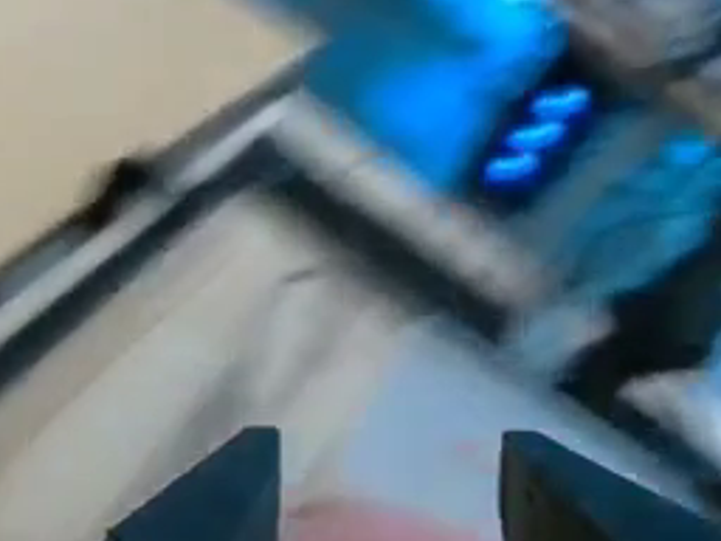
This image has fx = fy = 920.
From the camera's point of view, is the spot at <133, 401> more than 0.3 m away?
A: No
B: Yes
B
Guess how far the spot at <497, 209> is from the lens.
A: 5.160 m
B: 2.740 m
C: 9.718 m
B
the depth at the spot at <116, 7>?
A: 1.513 m
B: 0.955 m
B
Is the spot at <691, 300> or the spot at <9, 514> the nearer one?
A: the spot at <9, 514>
B: the spot at <691, 300>
A
